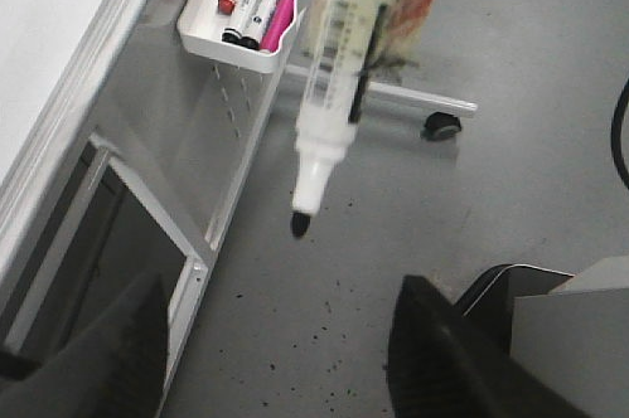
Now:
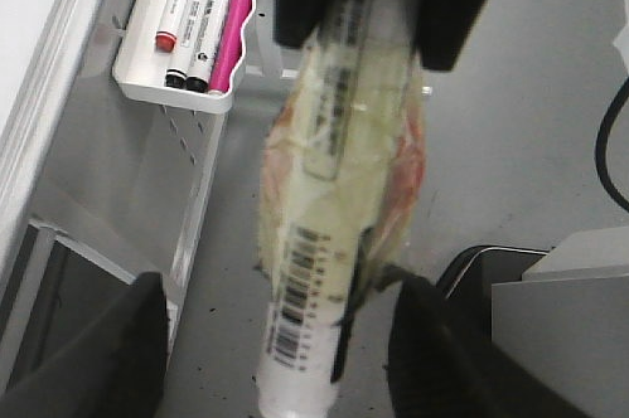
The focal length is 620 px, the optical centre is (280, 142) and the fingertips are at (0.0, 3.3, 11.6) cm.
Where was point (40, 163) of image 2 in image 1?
[112, 63]
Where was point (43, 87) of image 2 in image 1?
[122, 0]
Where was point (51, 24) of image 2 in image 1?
out of view
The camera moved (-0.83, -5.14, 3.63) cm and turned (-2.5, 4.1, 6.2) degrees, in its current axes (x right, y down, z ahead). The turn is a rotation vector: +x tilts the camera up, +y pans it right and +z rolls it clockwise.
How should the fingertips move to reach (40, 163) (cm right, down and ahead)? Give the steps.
In image 1: (112, 63)
Lens distortion: small
Without the rotation = (112, 63) rotated by (2.5, -4.1, -6.2) degrees = (53, 55)
Parallax in y = 55 - 163 = -108 px
Pixels from centre = 55 - 142 = -87 px
Depth = (focal length * move down - pixels from centre * move ahead) / parallax = (620 * (-5.14) - (-87) * 3.63) / (-108) = (-3186.8 - (-315.81)) / (-108) = -2870.99 / (-108) = 26.6 cm
Right of the camera = (x - centre x) * depth / focal length = (40 - 280) * 26.6 / 620 = -10.3 cm
Down from the camera = (y - centre y) * depth / focal length = (163 - 142) * 26.6 / 620 = 0.9 cm
Offset = (right, down, depth) - fingertips = (-10.3, 0.9, 26.6) - (0.0, 3.3, 11.6) = (-10.3, -2.4, 15.0) cm
Between the fingers? no
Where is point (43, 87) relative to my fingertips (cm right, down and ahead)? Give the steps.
In image 1: (122, 0)
Lens distortion: small
Without the rotation = (122, 0) rotated by (2.5, -4.1, -6.2) degrees = (55, -11)
Parallax in y = -11 - 87 = -98 px
Pixels from centre = -11 - 142 = -153 px
Depth = (focal length * move down - pixels from centre * move ahead) / parallax = (620 * (-5.14) - (-153) * 3.63) / (-98) = (-3186.8 - (-555.39)) / (-98) = -2631.41 / (-98) = 26.9 cm
Right of the camera = (x - centre x) * depth / focal length = (43 - 280) * 26.9 / 620 = -10.3 cm
Down from the camera = (y - centre y) * depth / focal length = (87 - 142) * 26.9 / 620 = -2.4 cm
Offset = (right, down, depth) - fingertips = (-10.3, -2.4, 26.9) - (0.0, 3.3, 11.6) = (-10.3, -5.7, 15.3) cm
Between the fingers? no
